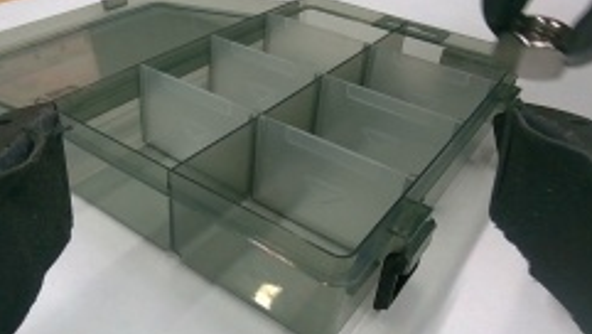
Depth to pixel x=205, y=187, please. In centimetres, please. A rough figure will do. 16
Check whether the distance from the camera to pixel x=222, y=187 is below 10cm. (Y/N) N
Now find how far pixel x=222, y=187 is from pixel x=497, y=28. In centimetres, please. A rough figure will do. 11
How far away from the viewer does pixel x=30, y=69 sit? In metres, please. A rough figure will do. 0.30
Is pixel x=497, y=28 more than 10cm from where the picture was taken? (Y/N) Y
